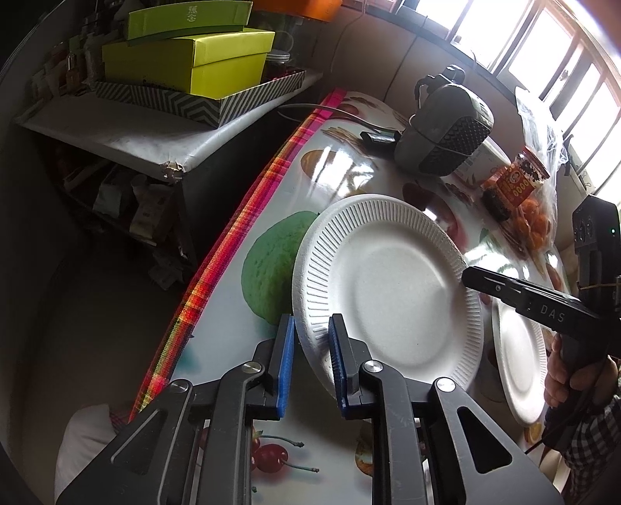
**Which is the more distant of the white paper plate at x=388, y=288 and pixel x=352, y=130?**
Pixel x=352, y=130

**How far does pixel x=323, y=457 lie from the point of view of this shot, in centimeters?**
10.2 centimetres

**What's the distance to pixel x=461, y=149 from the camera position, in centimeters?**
22.1 centimetres

